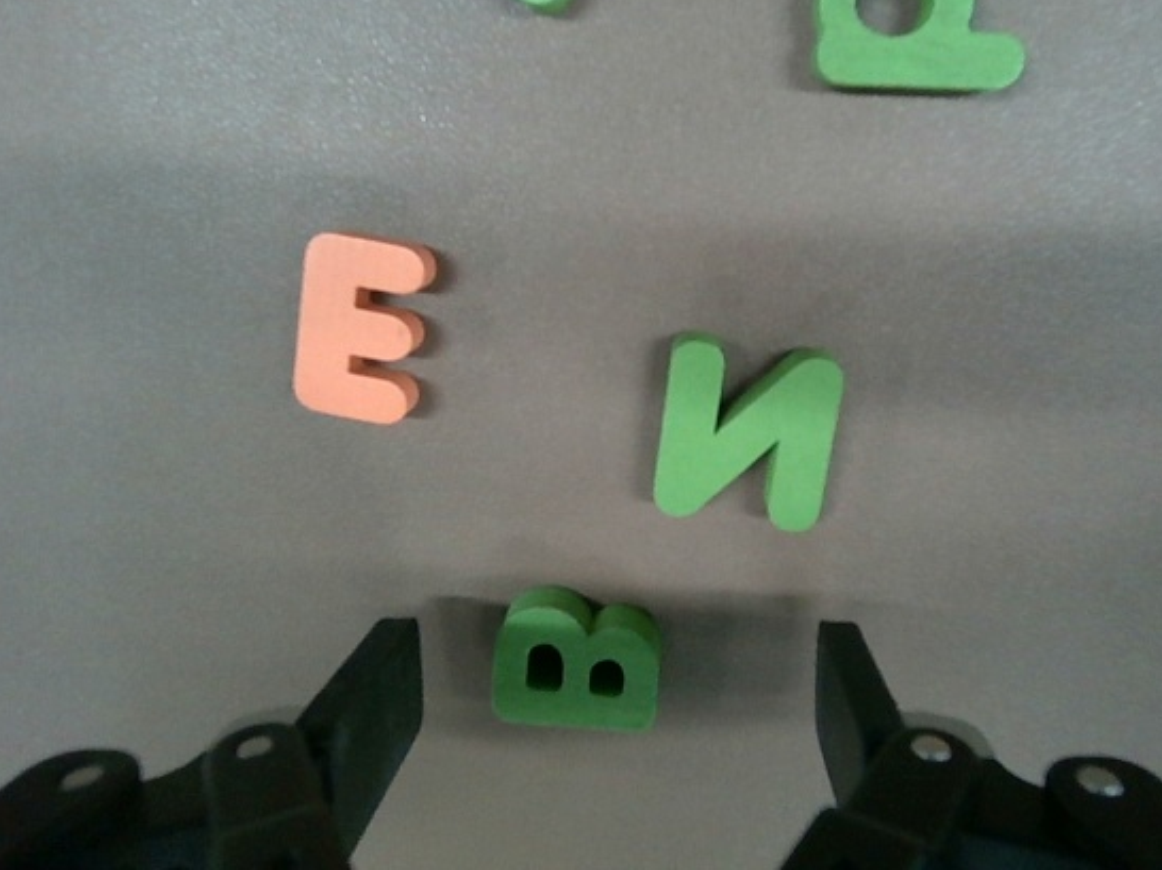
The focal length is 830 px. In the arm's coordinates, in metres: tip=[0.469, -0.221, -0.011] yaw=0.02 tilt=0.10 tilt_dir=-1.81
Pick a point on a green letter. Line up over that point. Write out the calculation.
Green letter: pixel (786, 413)
Spot straight below the gripper: (616, 679)
Offset right in the image ≈ 0.031 m
Offset up in the image ≈ 0.057 m
Image right, in the arm's axes = (cos(yaw), sin(yaw)) = (cos(0.02), sin(0.02)) = (1.000, 0.020)
Image up, in the arm's axes = (-sin(yaw), cos(yaw)) = (-0.020, 1.000)
Move = offset right · image right + offset up · image up = 0.031 · (1.000, 0.020) + 0.057 · (-0.020, 1.000) = (0.030, 0.058) m
New position = tip + move = (0.469, -0.221) + (0.030, 0.058) = (0.499, -0.163) m
Length of the move = √(0.030² + 0.058²) = 0.065 m
Lined up already (within 0.02 m)? 0.065 ≥ 0.02, so no
